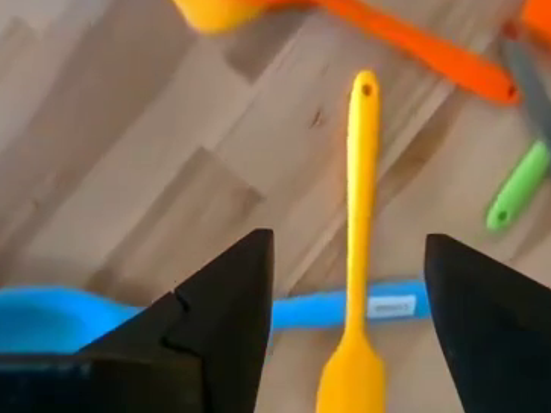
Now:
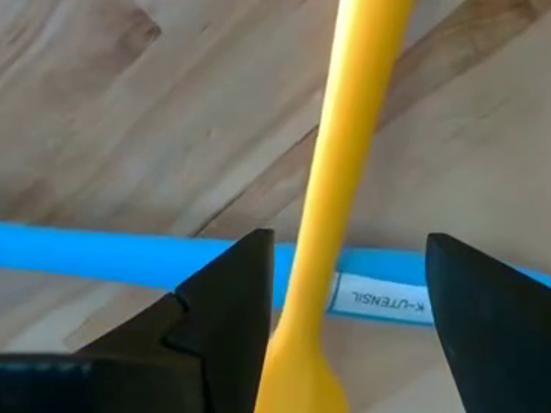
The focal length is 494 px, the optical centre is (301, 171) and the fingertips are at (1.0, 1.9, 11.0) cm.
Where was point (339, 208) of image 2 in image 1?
[363, 257]
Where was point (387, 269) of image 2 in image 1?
[388, 290]
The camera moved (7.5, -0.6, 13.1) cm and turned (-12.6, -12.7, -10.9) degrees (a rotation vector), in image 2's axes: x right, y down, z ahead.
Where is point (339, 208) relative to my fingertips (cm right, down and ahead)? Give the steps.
In image 1: (363, 257)
Lens distortion: small
Corrected for the turn = (363, 257) rotated by (12.6, 12.7, 10.9) degrees = (469, 170)
Parallax in x = 469 - 339 = 130 px
Pixels from centre = 469 - 301 = 168 px
Depth = (focal length * move right - pixels from centre * move ahead) / parallax = (494 * 7.5 - 168 * 13.1) / 130 = (3705 - 2200.8) / 130 = 1504.2 / 130 = 11.6 cm
Right of the camera = (x - centre x) * depth / focal length = (339 - 301) * 11.6 / 494 = 0.9 cm
Down from the camera = (y - centre y) * depth / focal length = (208 - 171) * 11.6 / 494 = 0.9 cm
From the fingertips = (right, down, depth) - fingertips = (0.9, 0.9, 11.6) - (1.0, 1.9, 11.0) = (-0.1, -1.0, 0.6) cm
Would the fingertips close on that exact spot? maybe
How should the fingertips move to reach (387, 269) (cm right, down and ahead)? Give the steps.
In image 1: (388, 290)
Lens distortion: small
Corrected for the turn = (388, 290) rotated by (12.6, 12.7, 10.9) degrees = (487, 208)
Parallax in x = 487 - 387 = 100 px
Pixels from centre = 487 - 301 = 186 px
Depth = (focal length * move right - pixels from centre * move ahead) / parallax = (494 * 7.5 - 186 * 13.1) / 100 = (3705 - 2436.6) / 100 = 1268.4 / 100 = 12.7 cm
Right of the camera = (x - centre x) * depth / focal length = (387 - 301) * 12.7 / 494 = 2.2 cm
Down from the camera = (y - centre y) * depth / focal length = (269 - 171) * 12.7 / 494 = 2.5 cm
From the fingertips = (right, down, depth) - fingertips = (2.2, 2.5, 12.7) - (1.0, 1.9, 11.0) = (1.2, 0.6, 1.7) cm
Would the fingertips close on that exact spot? maybe
